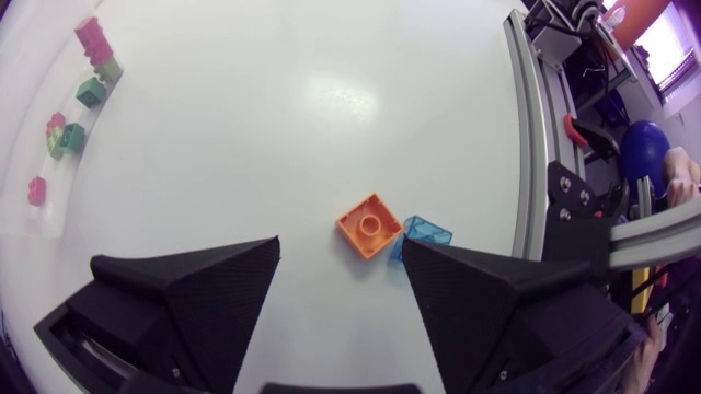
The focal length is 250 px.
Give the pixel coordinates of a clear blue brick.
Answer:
(422,232)

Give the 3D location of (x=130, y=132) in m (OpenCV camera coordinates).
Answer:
(-0.208, -0.045, 0.179)

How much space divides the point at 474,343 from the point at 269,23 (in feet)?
0.988

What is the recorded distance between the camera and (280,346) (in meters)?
0.145

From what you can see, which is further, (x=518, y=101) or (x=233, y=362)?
(x=518, y=101)

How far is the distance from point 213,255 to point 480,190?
0.203 m

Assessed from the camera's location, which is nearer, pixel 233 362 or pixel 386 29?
pixel 233 362

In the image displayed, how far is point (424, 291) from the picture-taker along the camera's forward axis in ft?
0.273

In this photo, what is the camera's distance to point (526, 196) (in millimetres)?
182

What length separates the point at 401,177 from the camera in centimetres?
18.8

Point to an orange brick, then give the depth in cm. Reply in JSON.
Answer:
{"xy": [368, 223], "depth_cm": 15.8}

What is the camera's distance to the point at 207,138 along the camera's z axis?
0.184 m

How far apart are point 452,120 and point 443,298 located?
181 mm

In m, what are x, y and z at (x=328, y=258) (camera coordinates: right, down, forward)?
(-0.008, 0.056, 0.166)

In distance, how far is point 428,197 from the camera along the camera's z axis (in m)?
0.185

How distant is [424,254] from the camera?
86 millimetres

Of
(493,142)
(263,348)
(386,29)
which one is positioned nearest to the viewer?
(263,348)

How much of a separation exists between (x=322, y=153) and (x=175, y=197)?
0.125m

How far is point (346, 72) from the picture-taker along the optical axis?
0.212m
